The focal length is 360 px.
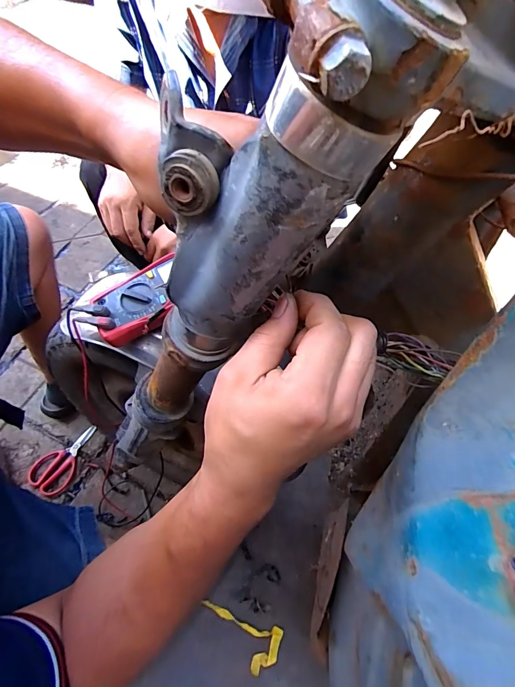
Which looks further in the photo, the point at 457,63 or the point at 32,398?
the point at 32,398

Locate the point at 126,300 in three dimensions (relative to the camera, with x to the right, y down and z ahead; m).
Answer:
(-0.155, -0.051, 0.428)

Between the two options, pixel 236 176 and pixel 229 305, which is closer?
pixel 236 176

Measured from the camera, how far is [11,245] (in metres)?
0.599

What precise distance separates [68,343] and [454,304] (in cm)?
53.3

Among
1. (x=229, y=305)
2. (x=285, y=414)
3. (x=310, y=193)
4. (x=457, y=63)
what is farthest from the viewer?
(x=229, y=305)

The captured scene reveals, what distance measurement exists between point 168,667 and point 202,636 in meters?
0.074

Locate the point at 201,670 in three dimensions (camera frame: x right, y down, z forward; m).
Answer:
(-0.105, 0.610, 0.674)

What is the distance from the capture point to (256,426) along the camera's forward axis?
193mm

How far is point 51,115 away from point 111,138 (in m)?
0.056

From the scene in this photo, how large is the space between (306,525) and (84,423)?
608 millimetres

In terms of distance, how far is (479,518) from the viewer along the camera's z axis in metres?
0.172

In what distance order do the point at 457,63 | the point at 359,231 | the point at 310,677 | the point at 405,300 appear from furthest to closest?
the point at 310,677
the point at 405,300
the point at 359,231
the point at 457,63

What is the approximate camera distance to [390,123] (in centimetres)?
11.8

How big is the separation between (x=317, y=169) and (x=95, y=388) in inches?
27.28

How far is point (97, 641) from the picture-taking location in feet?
0.845

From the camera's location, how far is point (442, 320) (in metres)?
0.287

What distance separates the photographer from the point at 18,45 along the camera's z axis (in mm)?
219

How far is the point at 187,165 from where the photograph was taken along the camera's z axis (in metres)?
0.158

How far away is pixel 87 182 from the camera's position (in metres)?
0.742

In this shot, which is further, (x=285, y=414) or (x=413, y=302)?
(x=413, y=302)

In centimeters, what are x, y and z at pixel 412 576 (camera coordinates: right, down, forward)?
(8.5, 12.9, 19.9)

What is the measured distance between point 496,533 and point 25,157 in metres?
2.052
